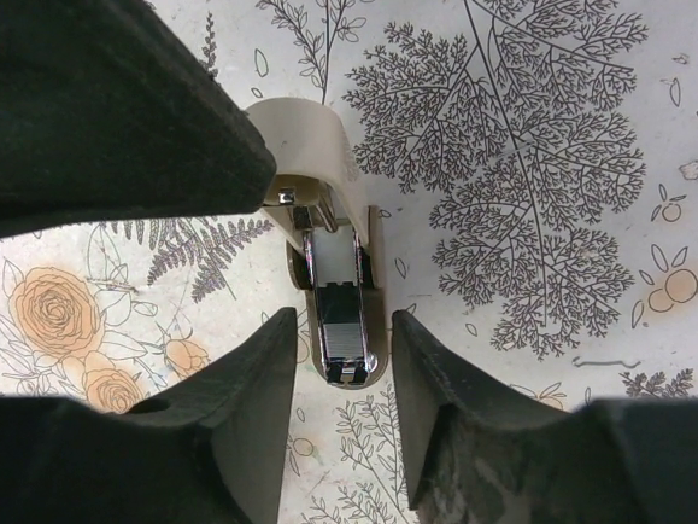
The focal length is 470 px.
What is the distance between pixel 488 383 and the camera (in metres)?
0.087

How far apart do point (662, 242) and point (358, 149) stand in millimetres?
101

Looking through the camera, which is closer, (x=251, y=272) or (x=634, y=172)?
(x=634, y=172)

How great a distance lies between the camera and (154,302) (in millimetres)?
180

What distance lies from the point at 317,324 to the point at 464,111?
0.081 meters

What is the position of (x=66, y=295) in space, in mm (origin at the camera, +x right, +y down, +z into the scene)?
(-112, 13, 185)

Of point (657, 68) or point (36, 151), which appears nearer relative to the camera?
point (36, 151)

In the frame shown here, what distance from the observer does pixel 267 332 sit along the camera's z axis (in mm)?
118

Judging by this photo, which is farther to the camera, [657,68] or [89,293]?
[89,293]

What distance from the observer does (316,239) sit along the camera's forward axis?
133mm

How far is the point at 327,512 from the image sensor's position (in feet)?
0.636

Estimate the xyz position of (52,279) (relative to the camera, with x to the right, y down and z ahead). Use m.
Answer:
(-0.117, 0.007, 0.184)

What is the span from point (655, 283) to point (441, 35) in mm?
104

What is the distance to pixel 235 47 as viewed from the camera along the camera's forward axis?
152 mm

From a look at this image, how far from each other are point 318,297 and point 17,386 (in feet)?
0.497

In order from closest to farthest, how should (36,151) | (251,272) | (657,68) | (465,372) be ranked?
(36,151) < (465,372) < (657,68) < (251,272)

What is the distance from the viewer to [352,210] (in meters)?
0.109

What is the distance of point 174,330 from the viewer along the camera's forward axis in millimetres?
182

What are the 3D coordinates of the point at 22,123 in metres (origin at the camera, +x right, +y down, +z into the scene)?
(-0.037, -0.015, 0.052)

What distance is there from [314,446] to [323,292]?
7.6 cm

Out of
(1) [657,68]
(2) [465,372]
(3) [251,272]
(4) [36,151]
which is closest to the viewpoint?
(4) [36,151]

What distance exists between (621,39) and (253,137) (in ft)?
0.406

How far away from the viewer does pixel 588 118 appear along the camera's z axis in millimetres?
143
